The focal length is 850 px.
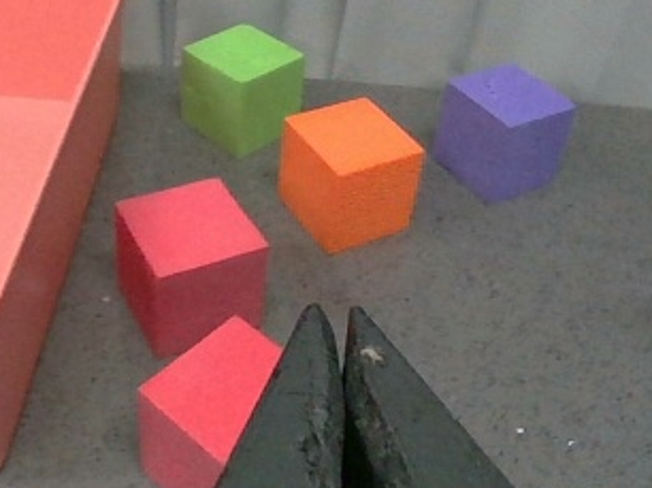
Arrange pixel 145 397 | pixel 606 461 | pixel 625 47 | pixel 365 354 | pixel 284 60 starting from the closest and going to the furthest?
pixel 365 354
pixel 145 397
pixel 606 461
pixel 284 60
pixel 625 47

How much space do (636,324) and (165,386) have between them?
28.4 cm

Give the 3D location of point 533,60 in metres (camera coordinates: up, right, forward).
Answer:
(0.145, 0.162, 0.678)

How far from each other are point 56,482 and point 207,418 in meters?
0.088

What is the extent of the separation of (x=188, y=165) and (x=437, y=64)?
22.5 centimetres

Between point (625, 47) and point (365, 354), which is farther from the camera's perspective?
point (625, 47)

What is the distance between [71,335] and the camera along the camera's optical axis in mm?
438

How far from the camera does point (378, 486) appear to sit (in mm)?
79

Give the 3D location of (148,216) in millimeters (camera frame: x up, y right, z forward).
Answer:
(14, -90, 425)

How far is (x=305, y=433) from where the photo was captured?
78 mm

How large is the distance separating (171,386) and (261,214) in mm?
206

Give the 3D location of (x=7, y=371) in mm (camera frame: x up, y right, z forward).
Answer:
(-53, -132, 344)

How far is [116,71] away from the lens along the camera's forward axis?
0.557m

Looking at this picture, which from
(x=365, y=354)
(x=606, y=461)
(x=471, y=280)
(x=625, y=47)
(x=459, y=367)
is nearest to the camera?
(x=365, y=354)

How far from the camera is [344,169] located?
0.479 m

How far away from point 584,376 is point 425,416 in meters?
0.408

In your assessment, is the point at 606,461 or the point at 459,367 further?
the point at 459,367

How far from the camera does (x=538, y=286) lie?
0.515m

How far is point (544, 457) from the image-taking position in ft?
1.382

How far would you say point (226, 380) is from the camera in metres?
0.354

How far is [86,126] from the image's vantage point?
0.465 metres

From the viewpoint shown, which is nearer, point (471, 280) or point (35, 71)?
point (471, 280)

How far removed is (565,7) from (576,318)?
266mm
